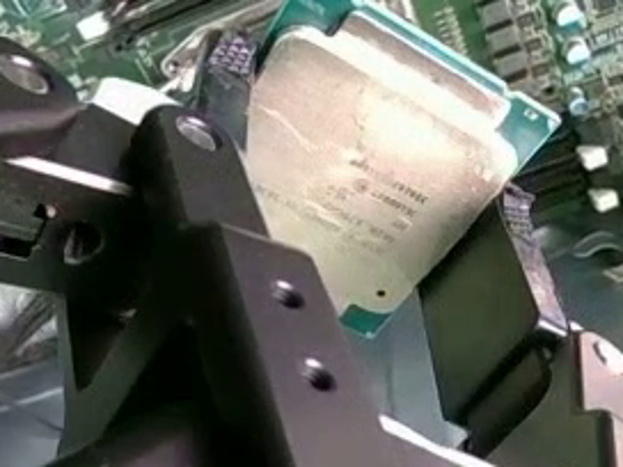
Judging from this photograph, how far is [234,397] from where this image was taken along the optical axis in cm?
7.8

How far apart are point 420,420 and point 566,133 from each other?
12.4 centimetres

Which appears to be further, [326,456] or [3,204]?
[3,204]

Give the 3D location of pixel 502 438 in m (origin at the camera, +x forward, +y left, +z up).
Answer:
(0.128, -0.027, -0.029)

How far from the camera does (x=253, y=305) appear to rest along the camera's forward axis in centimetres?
8.5

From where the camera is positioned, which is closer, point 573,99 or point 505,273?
point 505,273

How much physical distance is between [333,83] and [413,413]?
0.672ft

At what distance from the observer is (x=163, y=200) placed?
10.2 cm

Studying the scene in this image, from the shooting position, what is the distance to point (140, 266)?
0.366ft

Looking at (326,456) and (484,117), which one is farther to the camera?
(484,117)

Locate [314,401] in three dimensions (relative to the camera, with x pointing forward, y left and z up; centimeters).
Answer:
(7.9, 0.0, -1.5)

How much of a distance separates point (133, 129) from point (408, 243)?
5.5 cm

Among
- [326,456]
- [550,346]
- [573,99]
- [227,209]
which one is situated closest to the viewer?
[326,456]

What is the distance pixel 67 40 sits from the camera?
1.118 feet

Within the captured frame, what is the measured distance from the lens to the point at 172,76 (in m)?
0.346

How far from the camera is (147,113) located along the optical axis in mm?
117

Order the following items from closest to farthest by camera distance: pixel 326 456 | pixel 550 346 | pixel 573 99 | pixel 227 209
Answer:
pixel 326 456
pixel 227 209
pixel 550 346
pixel 573 99

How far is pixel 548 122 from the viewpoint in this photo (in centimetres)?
14.7

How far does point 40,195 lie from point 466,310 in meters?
0.074

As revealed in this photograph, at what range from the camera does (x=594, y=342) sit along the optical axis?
13.1 cm

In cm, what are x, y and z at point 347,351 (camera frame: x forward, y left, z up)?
(8.9, -0.3, -1.2)

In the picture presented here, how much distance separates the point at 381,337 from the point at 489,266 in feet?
0.715
